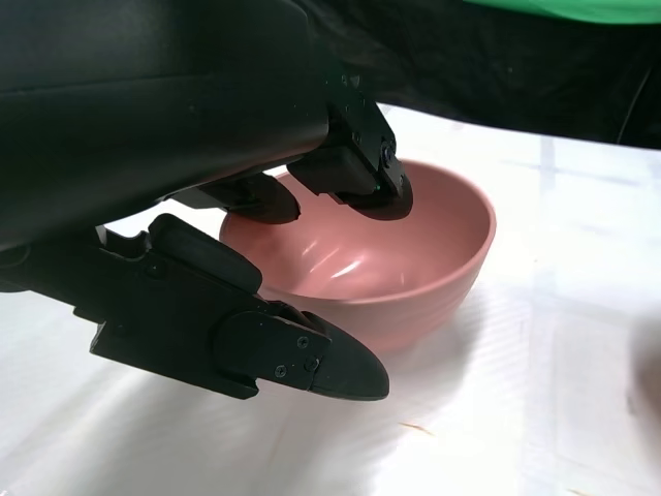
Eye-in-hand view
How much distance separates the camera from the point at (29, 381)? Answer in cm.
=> Depth: 17.9 centimeters.
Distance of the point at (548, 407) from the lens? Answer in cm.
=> I'd say 16.9 centimeters.
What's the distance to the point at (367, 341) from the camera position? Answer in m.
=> That's 0.145 meters.
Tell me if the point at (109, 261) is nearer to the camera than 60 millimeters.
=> No.
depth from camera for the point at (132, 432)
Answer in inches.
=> I'd estimate 6.4 inches.
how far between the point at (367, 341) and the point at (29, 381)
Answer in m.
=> Close to 0.152 meters.
